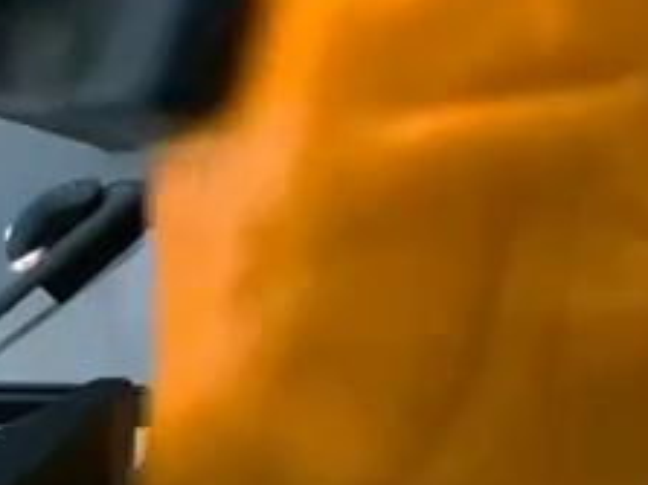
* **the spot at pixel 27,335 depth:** 2.949 metres.
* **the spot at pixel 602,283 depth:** 0.078 metres.
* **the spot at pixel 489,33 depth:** 0.072 metres.
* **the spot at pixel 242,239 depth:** 0.079 metres.
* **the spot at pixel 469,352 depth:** 0.078 metres.
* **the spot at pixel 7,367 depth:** 2.841 metres.
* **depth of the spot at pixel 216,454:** 0.085 metres.
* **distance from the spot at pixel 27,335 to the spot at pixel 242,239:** 3.025 metres.
